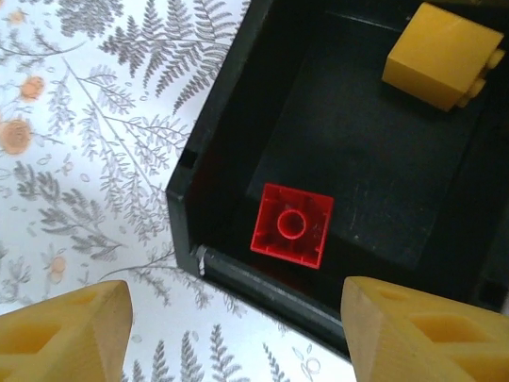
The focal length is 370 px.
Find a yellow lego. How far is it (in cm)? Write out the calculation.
Pixel: (440, 57)
Edge pixels: (399, 36), (484, 78)
Apparent size = sqrt((484 - 399)^2 + (78 - 36)^2) = 95 px
Actual size ≈ 4.3 cm
Distance from the camera = focal length * actual size / apparent size = 370 * 4.3 / 95 = 16.7 cm
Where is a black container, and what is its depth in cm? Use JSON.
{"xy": [210, 165], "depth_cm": 15.7}
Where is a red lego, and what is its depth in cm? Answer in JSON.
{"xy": [291, 224], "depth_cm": 17.2}
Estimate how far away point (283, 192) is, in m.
0.17
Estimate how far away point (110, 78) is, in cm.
26.1
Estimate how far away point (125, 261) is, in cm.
23.6
